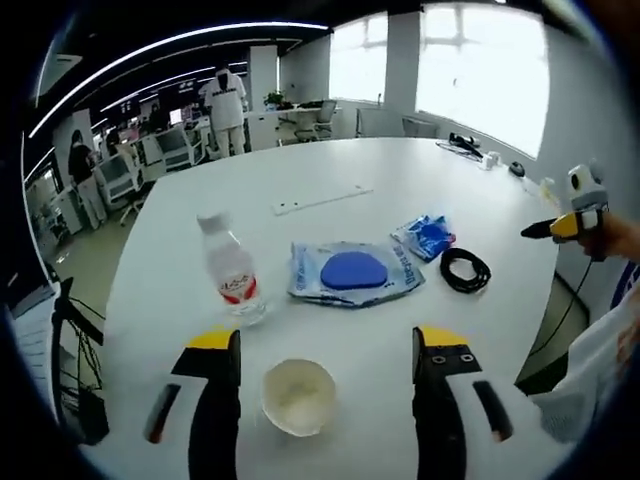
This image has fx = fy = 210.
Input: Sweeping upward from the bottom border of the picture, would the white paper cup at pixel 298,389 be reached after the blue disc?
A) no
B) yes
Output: A)
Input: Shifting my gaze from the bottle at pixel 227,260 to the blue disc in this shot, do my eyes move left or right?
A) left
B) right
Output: B)
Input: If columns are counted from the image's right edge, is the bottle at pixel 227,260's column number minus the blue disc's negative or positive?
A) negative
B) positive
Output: B)
